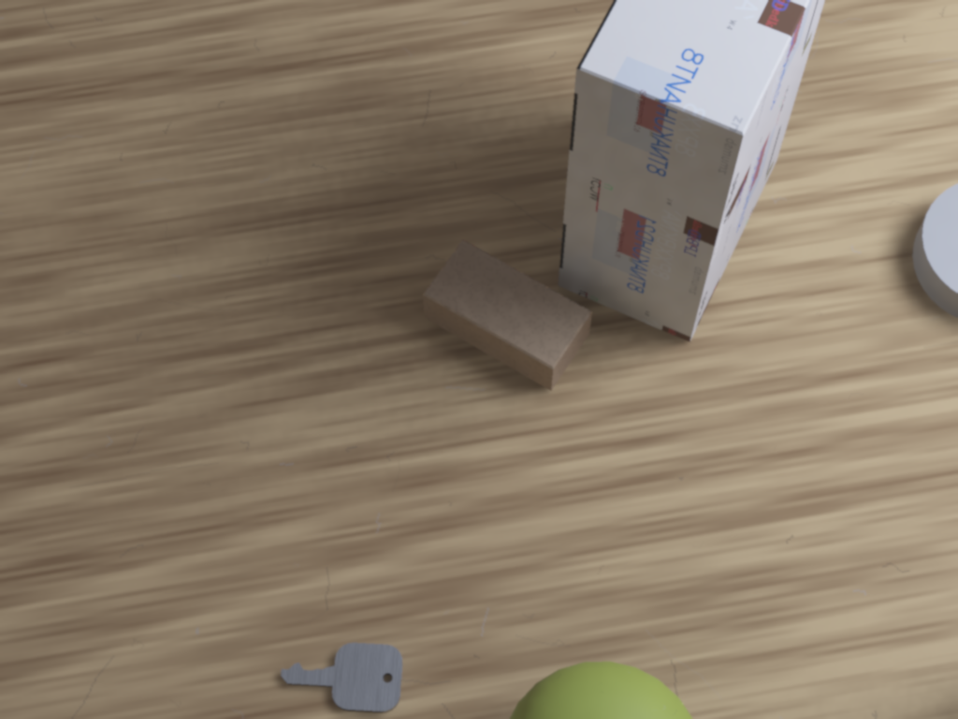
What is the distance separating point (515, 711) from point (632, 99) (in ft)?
0.756

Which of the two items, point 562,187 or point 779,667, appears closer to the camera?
point 779,667

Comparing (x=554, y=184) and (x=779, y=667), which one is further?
(x=554, y=184)

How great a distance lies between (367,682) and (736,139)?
263mm

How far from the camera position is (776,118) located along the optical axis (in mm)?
693

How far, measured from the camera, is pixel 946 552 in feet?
2.333

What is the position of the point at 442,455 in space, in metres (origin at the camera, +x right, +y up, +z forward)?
(-0.016, -0.041, 0.730)

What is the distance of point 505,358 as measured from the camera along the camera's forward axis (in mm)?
740

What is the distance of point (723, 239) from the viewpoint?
69.3 cm

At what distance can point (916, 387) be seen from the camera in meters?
0.742

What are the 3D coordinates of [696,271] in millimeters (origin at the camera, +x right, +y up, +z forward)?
(88, 36, 692)

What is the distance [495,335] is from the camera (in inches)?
28.60

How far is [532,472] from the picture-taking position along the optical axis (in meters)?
0.727

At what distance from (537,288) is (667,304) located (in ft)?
0.184

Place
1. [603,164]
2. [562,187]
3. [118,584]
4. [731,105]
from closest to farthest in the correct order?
[731,105] → [603,164] → [118,584] → [562,187]

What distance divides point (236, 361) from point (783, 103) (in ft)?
0.849

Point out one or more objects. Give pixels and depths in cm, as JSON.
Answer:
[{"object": "box", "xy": [675, 147], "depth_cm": 62.0}]

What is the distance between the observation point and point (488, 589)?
706 mm
